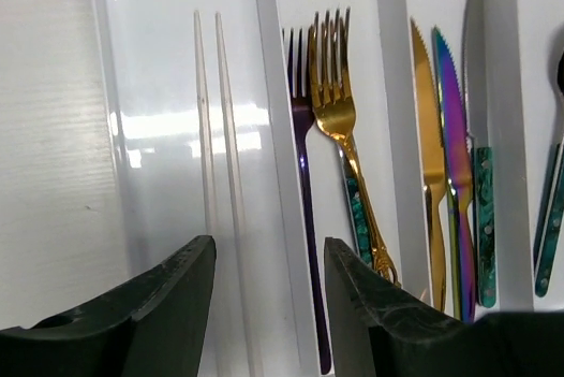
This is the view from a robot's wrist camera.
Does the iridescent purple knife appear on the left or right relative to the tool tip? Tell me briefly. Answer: Right, no doubt.
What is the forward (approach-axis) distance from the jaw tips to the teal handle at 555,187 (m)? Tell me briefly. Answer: Close to 0.122 m.
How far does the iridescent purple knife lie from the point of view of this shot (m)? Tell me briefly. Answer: Roughly 0.286 m from the viewpoint.
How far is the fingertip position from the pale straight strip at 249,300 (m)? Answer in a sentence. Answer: It measures 0.123 m.
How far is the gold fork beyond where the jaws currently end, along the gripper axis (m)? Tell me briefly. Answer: Approximately 0.129 m.
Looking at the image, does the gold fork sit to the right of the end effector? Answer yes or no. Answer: Yes
